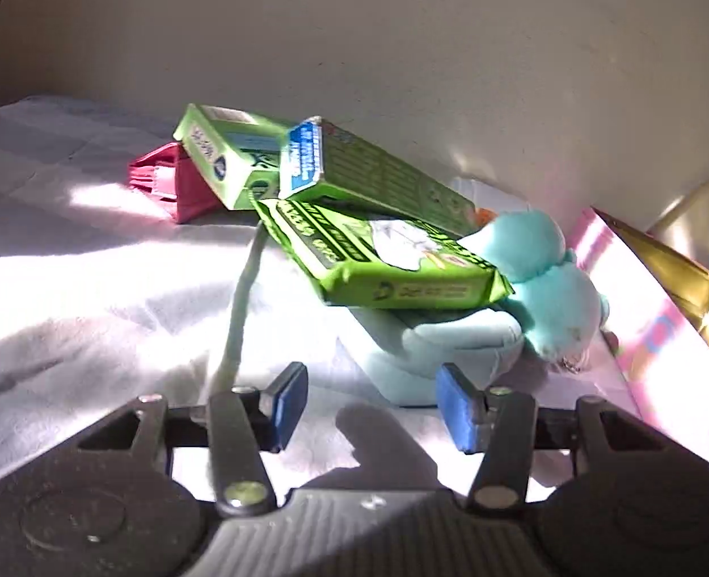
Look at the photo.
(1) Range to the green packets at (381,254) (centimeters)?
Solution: The camera is separated from the green packets at (381,254) by 18.8 cm.
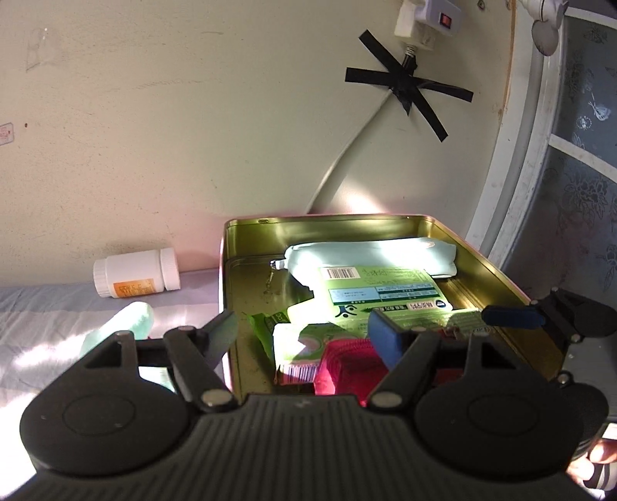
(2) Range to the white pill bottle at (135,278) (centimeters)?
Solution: The camera is separated from the white pill bottle at (135,278) by 28.1 cm.
